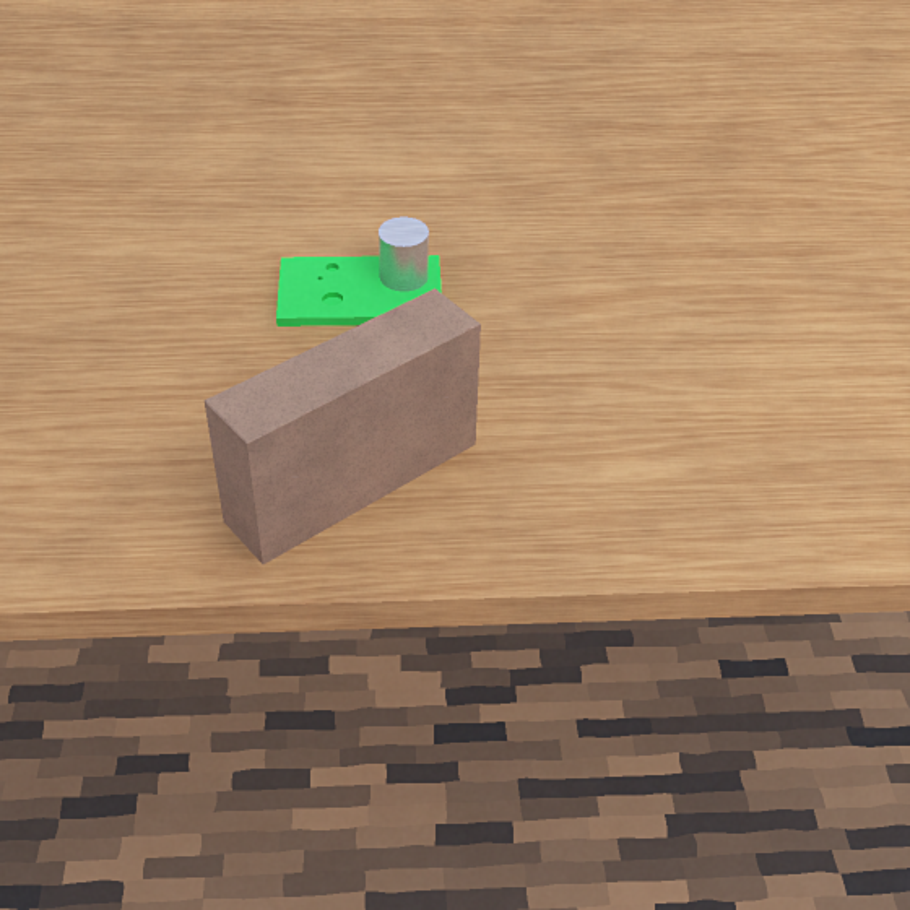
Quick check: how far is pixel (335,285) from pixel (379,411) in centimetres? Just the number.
22.1
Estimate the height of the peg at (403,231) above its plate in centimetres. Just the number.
4.1
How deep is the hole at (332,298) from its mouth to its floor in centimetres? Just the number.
0.4
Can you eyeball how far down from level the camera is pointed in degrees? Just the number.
45
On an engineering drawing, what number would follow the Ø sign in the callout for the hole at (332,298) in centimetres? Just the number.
1.5
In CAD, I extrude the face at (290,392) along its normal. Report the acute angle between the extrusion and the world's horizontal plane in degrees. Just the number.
90
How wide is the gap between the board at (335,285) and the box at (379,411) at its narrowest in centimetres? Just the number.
9.0
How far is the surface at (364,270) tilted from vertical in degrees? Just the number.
90
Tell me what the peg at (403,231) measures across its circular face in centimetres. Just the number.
3.6
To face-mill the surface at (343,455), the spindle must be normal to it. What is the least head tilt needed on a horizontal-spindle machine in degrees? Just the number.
0
